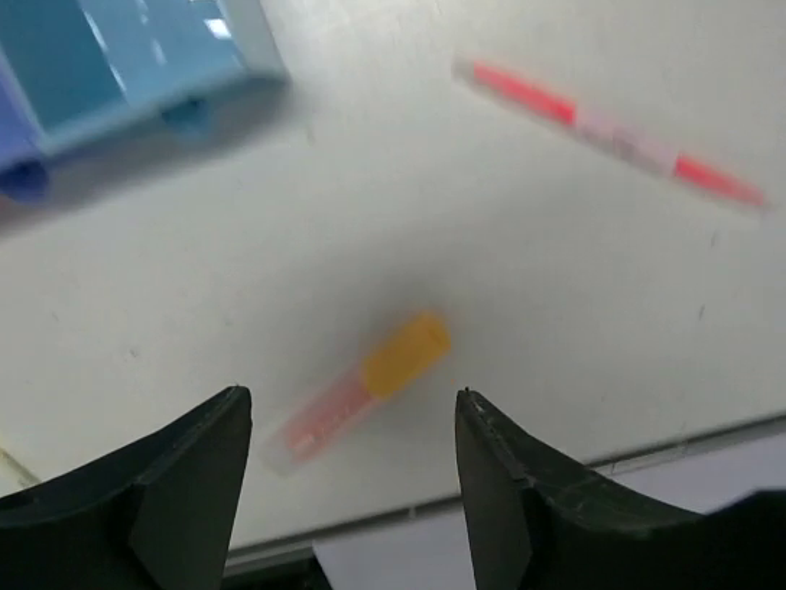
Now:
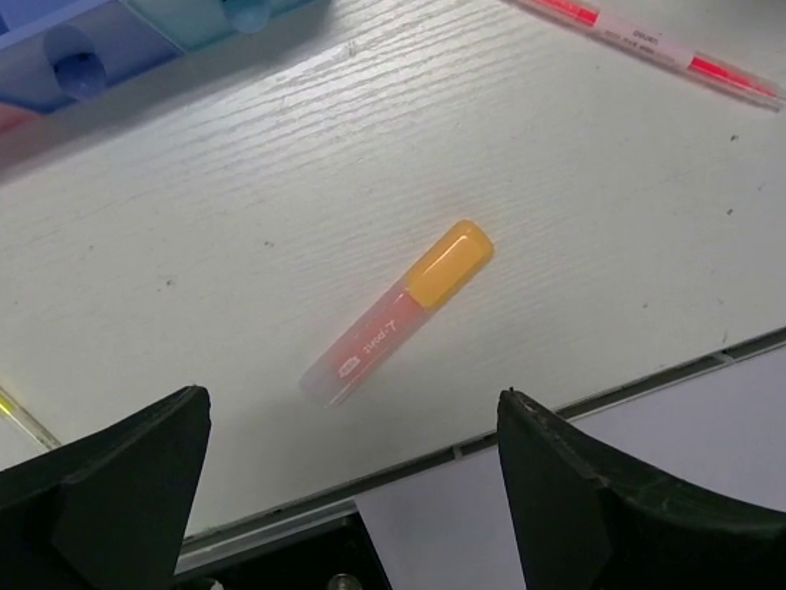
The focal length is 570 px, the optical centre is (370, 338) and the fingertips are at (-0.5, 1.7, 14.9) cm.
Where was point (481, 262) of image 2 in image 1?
[438, 352]
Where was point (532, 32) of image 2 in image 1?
[504, 126]
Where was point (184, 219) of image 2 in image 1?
[143, 295]
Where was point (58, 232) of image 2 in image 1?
[24, 300]
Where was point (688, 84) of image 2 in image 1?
[669, 188]
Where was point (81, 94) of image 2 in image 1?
[26, 200]
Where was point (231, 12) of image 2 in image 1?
[172, 126]
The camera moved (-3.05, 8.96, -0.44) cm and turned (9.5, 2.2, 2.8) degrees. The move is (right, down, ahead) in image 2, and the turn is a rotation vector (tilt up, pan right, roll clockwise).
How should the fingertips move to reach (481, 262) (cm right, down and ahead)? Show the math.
In image 1: (438, 352)
Lens distortion: small
Corrected for the turn = (438, 352) rotated by (-9.5, -2.2, -2.8) degrees = (420, 445)
Parallax in y = 445 - 262 = 183 px
Pixels from centre = 445 - 338 = 107 px
Depth = (focal length · move down - pixels from centre · move ahead) / parallax = (570 · 8.96 - 107 · (-0.44)) / 183 = (5107.2 - (-47.08)) / 183 = 5154.28 / 183 = 28.2 cm
Right of the camera = (x - centre x) · depth / focal length = (481 - 370) · 28.2 / 570 = 5.5 cm
Down from the camera = (y - centre y) · depth / focal length = (262 - 338) · 28.2 / 570 = -3.8 cm
From the fingertips = (right, down, depth) - fingertips = (5.5, -3.8, 28.2) - (-0.5, 1.7, 14.9) = (6.0, -5.5, 13.3) cm
If I closed now, would that point be between the fingertips? no
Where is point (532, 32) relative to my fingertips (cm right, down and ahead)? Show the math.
In image 1: (504, 126)
Lens distortion: small
Corrected for the turn = (504, 126) rotated by (-9.5, -2.2, -2.8) degrees = (468, 224)
Parallax in y = 224 - 32 = 192 px
Pixels from centre = 224 - 338 = -114 px
Depth = (focal length · move down - pixels from centre · move ahead) / parallax = (570 · 8.96 - (-114) · (-0.44)) / 192 = (5107.2 - 50.16) / 192 = 5057.04 / 192 = 26.3 cm
Right of the camera ≈ 7.6 cm
Down from the camera ≈ -14.2 cm
From the fingertips = (right, down, depth) - fingertips = (7.6, -14.2, 26.3) - (-0.5, 1.7, 14.9) = (8.1, -15.9, 11.4) cm
If I closed now, would that point be between the fingertips? no
